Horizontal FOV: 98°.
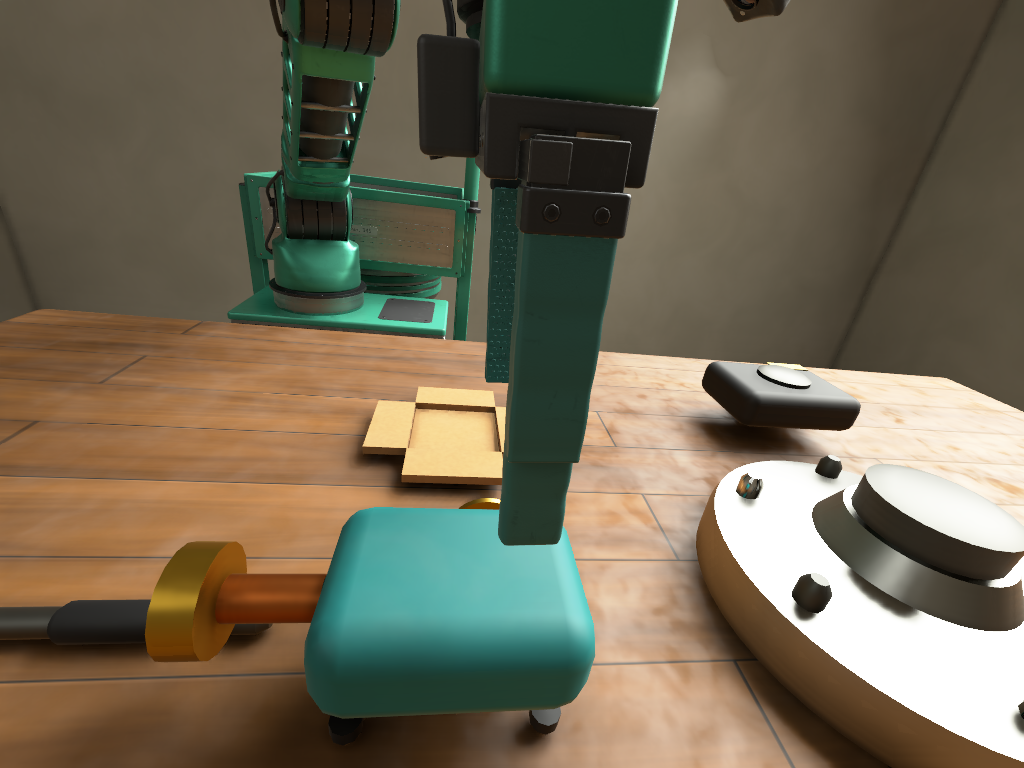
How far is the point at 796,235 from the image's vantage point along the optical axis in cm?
240.4

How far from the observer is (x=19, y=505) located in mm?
324

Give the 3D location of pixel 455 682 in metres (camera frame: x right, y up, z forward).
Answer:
(-0.024, -0.124, 0.184)

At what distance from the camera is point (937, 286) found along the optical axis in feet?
7.272

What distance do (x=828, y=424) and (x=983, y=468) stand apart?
0.229 meters

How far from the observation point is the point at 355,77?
1.663ft

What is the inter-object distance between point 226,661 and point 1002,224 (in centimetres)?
302.8

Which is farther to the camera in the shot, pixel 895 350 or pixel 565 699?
pixel 895 350

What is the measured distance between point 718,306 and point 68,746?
2.785m

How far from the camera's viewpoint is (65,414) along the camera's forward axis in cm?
42.8

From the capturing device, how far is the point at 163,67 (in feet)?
5.965

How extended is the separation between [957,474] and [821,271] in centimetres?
244.0

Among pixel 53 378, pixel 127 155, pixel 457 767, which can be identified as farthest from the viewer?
pixel 127 155

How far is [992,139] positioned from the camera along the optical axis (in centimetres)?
202.6

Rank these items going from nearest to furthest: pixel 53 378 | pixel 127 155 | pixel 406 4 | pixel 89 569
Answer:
pixel 89 569
pixel 53 378
pixel 406 4
pixel 127 155

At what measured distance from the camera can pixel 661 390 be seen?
2.141 ft

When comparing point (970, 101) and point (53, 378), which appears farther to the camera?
point (970, 101)

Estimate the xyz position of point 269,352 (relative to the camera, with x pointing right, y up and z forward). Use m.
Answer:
(-0.333, 0.043, 0.608)

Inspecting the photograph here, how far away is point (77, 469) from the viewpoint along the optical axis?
0.364 metres

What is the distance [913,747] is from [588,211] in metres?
0.319

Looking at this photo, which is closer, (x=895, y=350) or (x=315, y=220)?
(x=315, y=220)

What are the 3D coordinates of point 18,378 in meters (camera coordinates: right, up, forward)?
(-0.529, 0.006, 0.475)

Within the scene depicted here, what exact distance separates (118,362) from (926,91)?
328.2 centimetres
